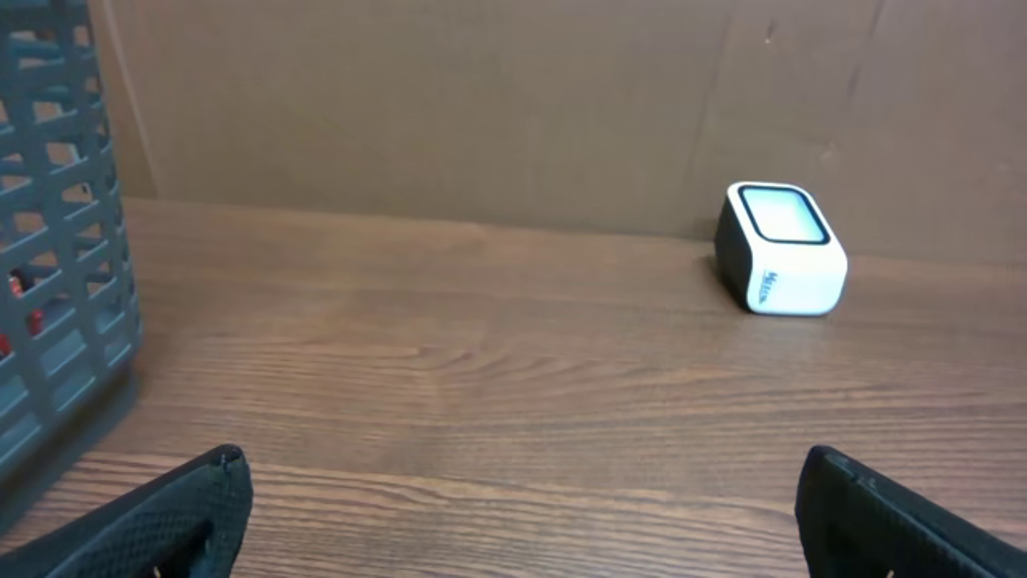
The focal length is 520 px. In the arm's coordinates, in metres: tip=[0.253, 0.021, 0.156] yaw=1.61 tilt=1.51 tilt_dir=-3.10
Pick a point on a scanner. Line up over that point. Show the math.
Scanner: pixel (782, 249)
Where the gripper would land: below the picture
Offset right in the picture: about 0.245 m
Offset up in the picture: about 0.357 m
Picture right, in the arm's axes = (cos(yaw), sin(yaw)) = (cos(1.61), sin(1.61)) = (-0.039, 0.999)
Picture up, in the arm's axes = (-sin(yaw), cos(yaw)) = (-0.999, -0.039)
Move = offset right * picture right + offset up * picture up = 0.245 * (-0.039, 0.999) + 0.357 * (-0.999, -0.039) = (-0.366, 0.231) m
Goal = tip + move = (0.253, 0.021) + (-0.366, 0.231) = (-0.113, 0.252) m
Distance to move = sqrt((-0.366)^2 + 0.231^2) = 0.433 m
Lined up to begin with (within 0.02 m)? 0.433 >= 0.02, so no
